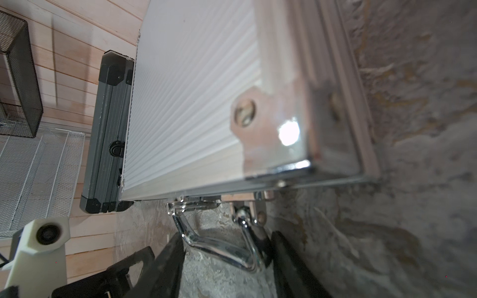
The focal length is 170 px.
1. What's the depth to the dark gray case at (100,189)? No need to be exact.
360 mm.
